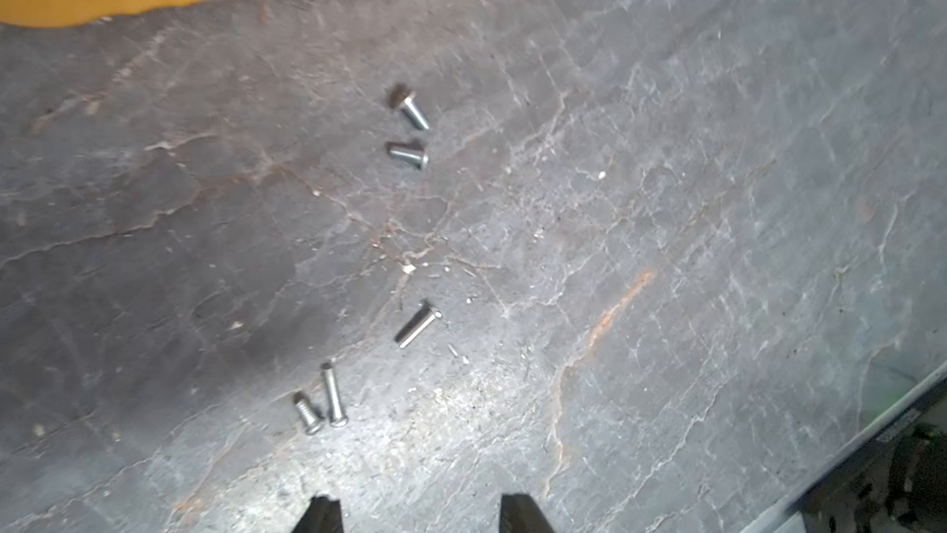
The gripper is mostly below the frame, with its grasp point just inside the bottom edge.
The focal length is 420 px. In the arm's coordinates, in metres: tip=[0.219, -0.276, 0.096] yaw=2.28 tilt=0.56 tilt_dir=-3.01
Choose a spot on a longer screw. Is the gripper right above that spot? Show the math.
Longer screw: pixel (328, 369)
Going straight down, the gripper lands at: (349, 415)
Offset right in the image ≈ -0.009 m
Offset up in the image ≈ 0.019 m
Image right, in the arm's axes = (cos(yaw), sin(yaw)) = (cos(2.28), sin(2.28)) = (-0.651, 0.759)
Image up, in the arm's axes = (-sin(yaw), cos(yaw)) = (-0.759, -0.651)
Move = offset right × image right + offset up × image up = -0.009 × (-0.651, 0.759) + 0.019 × (-0.759, -0.651) = (-0.009, -0.019) m
New position = tip + move = (0.219, -0.276) + (-0.009, -0.019) = (0.210, -0.295) m
Length of the move = √((-0.009)² + (-0.019)²) = 0.021 m
Lined up (within 0.02 m)? 0.021 ≥ 0.02, so no
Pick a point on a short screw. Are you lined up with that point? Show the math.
Short screw: pixel (403, 102)
Going straight down, the gripper lands at: (349, 415)
Offset right in the image ≈ 0.022 m
Offset up in the image ≈ 0.121 m
Image right, in the arm's axes = (cos(yaw), sin(yaw)) = (cos(2.28), sin(2.28)) = (-0.651, 0.759)
Image up, in the arm's axes = (-sin(yaw), cos(yaw)) = (-0.759, -0.651)
Move = offset right × image right + offset up × image up = 0.022 × (-0.651, 0.759) + 0.121 × (-0.759, -0.651) = (-0.106, -0.062) m
New position = tip + move = (0.219, -0.276) + (-0.106, -0.062) = (0.113, -0.338) m
Length of the move = √((-0.106)² + (-0.062)²) = 0.123 m
Lined up (within 0.02 m)? 0.123 ≥ 0.02, so no
